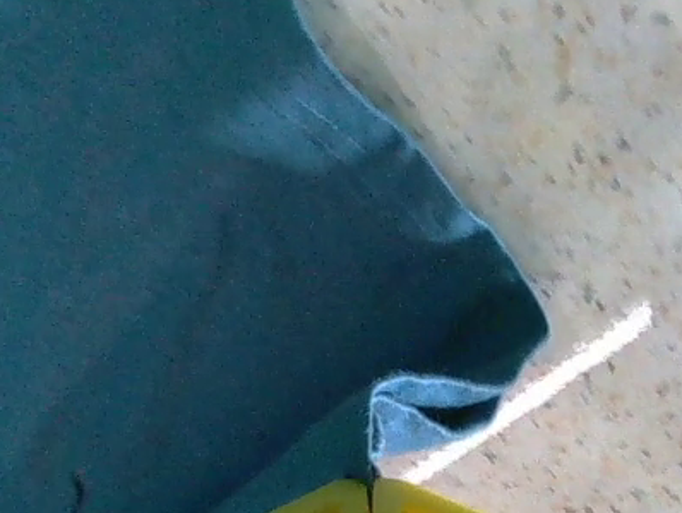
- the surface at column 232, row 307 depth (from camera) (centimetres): 20.0
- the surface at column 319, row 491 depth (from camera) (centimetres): 8.5
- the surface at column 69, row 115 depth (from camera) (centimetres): 18.9
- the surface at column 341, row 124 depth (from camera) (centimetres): 16.7
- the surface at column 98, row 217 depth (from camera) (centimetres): 20.0
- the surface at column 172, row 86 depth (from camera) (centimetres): 17.6
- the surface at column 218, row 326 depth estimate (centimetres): 20.4
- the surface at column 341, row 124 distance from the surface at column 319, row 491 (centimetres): 10.3
